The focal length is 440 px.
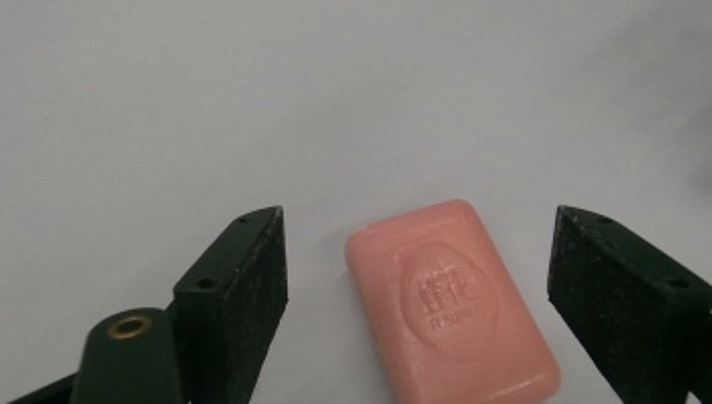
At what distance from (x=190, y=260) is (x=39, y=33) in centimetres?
18.8

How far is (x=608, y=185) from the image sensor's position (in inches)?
7.86

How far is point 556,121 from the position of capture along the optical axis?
0.722 feet

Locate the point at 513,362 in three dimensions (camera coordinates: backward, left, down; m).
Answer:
(-0.135, -0.050, 0.051)

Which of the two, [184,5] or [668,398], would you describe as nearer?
[668,398]

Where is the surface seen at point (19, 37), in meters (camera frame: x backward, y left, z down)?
(-0.264, 0.197, -0.097)

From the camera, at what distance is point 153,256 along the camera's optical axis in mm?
188

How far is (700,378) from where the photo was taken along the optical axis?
0.066 metres

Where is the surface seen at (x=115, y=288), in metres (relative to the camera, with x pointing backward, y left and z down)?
(-0.181, 0.099, 0.036)

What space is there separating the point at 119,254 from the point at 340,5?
191 millimetres

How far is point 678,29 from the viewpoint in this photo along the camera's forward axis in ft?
0.836

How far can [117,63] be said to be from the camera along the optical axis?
251mm

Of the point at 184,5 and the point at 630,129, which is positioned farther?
the point at 184,5

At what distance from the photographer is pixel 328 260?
0.607 feet

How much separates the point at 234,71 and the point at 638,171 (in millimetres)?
214

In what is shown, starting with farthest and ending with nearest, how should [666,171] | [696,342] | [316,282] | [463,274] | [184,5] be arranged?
1. [184,5]
2. [666,171]
3. [316,282]
4. [463,274]
5. [696,342]

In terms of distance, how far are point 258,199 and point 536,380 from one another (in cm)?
13.4

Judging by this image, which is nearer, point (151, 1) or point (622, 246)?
point (622, 246)

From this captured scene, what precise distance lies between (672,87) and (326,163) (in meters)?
0.192

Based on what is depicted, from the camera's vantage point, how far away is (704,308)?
65 millimetres

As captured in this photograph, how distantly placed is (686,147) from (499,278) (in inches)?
5.51

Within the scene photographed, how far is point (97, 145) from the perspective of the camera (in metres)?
0.221

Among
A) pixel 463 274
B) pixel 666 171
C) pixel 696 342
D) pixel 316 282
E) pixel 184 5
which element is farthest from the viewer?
pixel 184 5
